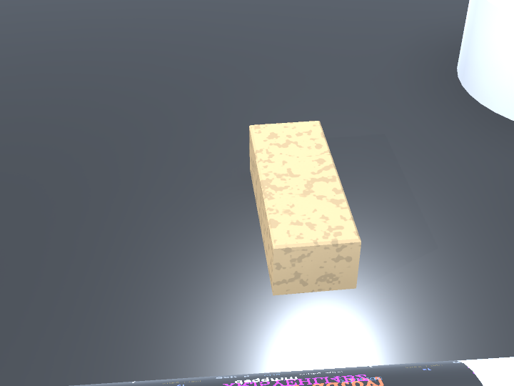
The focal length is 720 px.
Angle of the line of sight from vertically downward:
52°
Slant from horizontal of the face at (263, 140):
0°
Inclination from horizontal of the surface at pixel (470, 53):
90°
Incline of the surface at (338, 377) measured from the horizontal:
33°
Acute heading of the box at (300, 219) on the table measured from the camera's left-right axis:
84°
